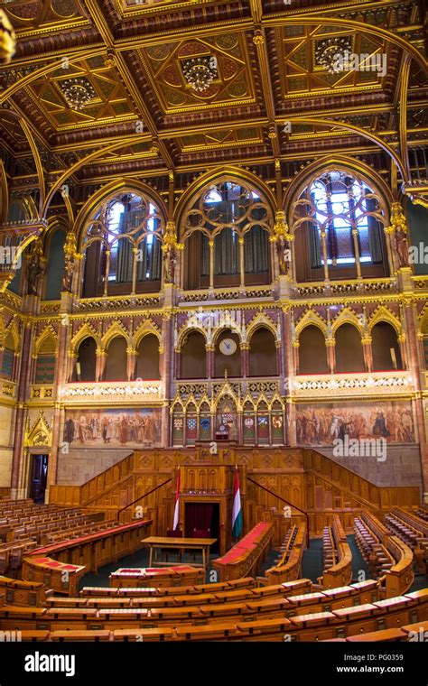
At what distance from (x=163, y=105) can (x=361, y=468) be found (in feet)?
52.0

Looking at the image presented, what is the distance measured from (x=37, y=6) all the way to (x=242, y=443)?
53.4 feet

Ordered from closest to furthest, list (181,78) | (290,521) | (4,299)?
(290,521)
(181,78)
(4,299)

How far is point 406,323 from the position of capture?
1975 cm

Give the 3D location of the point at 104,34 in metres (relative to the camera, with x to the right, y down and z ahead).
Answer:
(-3.37, -9.48, 15.36)

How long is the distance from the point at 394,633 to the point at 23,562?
7492 millimetres

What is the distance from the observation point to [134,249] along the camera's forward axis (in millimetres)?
23297

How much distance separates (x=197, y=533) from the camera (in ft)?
42.2

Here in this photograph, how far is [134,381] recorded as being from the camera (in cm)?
2158

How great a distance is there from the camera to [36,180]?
849 inches

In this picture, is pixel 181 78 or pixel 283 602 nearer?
pixel 283 602

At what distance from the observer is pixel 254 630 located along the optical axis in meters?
4.41

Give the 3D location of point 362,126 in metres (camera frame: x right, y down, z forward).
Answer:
(6.10, -8.88, 20.52)

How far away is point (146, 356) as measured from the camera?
897 inches

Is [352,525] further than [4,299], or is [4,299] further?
[4,299]

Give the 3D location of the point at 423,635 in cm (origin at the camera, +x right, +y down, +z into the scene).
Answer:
(164, 228, 390)

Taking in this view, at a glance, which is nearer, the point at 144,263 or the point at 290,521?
the point at 290,521

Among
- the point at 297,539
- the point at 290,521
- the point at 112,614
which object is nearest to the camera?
the point at 112,614

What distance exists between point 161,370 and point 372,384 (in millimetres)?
8666

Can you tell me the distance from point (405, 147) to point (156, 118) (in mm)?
9589

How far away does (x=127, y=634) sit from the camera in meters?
4.39

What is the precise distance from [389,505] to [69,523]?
34.0 feet

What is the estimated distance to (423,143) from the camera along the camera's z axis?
63.8 ft
